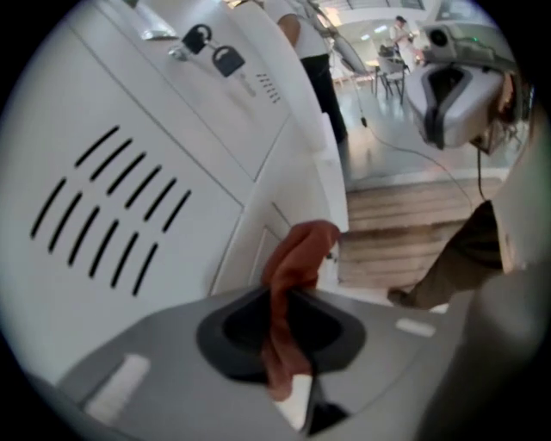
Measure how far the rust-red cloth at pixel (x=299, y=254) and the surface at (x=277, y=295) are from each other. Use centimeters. The distance is about 3.6cm.
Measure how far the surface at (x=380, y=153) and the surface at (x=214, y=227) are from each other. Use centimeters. The distance is about 137.5cm.
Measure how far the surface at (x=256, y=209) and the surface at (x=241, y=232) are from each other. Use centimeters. The distance is about 2.9cm.
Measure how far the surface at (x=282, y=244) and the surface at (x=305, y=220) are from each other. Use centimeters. The distance is about 14.0cm.
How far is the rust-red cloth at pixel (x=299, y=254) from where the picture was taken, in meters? Somewhere near 0.102m.
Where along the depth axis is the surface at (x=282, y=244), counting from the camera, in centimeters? Roughly 11.5cm from the viewpoint.
